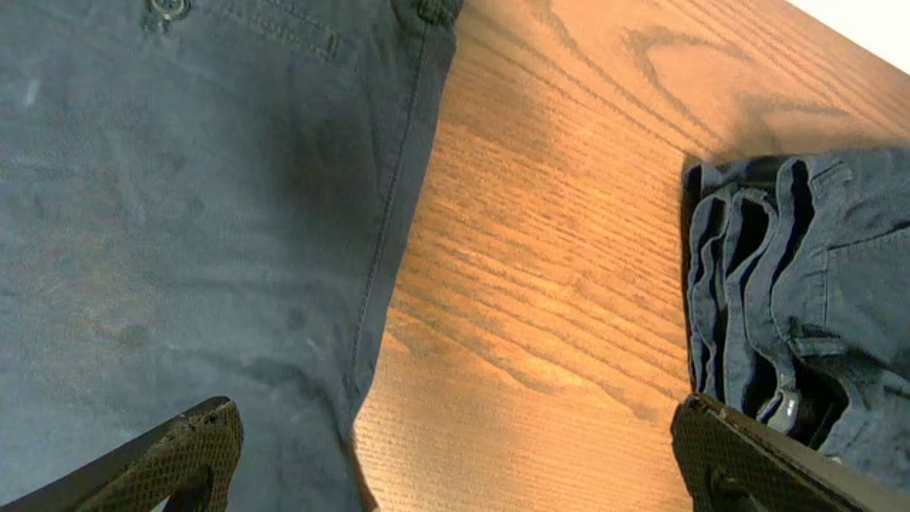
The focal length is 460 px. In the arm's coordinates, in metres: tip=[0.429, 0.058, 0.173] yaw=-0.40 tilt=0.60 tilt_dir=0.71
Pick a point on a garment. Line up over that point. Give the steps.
Garment: at (219, 121)
Where the gripper would land: (368, 338)
Gap right in the picture ~ -0.072 m
Gap up in the picture ~ 0.100 m
Picture right, in the arm's axes = (cos(yaw), sin(yaw)) = (cos(-0.40), sin(-0.40)) = (0.921, -0.389)
Picture up, in the arm's axes = (-sin(yaw), cos(yaw)) = (0.389, 0.921)
Move = gap right * picture right + gap up * picture up = -0.072 * (0.921, -0.389) + 0.100 * (0.389, 0.921) = (-0.027, 0.120) m
Target = tip + move = (0.429, 0.058) + (-0.027, 0.120) = (0.402, 0.178) m
Length of the move = sqrt((-0.027)**2 + 0.120**2) = 0.123 m
Lined up already (within 0.02 m)? 0.123 >= 0.02, so no
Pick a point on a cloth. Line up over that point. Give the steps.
Cloth: at (804, 233)
Where the gripper would land: (368, 338)
Gap right in the picture ~ 0.310 m
Gap up in the picture ~ 0.070 m
Picture right, in the arm's axes = (cos(yaw), sin(yaw)) = (cos(-0.40), sin(-0.40)) = (0.921, -0.389)
Picture up, in the arm's axes = (-sin(yaw), cos(yaw)) = (0.389, 0.921)
Move = gap right * picture right + gap up * picture up = 0.310 * (0.921, -0.389) + 0.070 * (0.389, 0.921) = (0.313, -0.056) m
Target = tip + move = (0.429, 0.058) + (0.313, -0.056) = (0.742, 0.002) m
Length of the move = sqrt(0.313**2 + (-0.056)**2) = 0.318 m
Lined up already (within 0.02 m)? 0.318 >= 0.02, so no
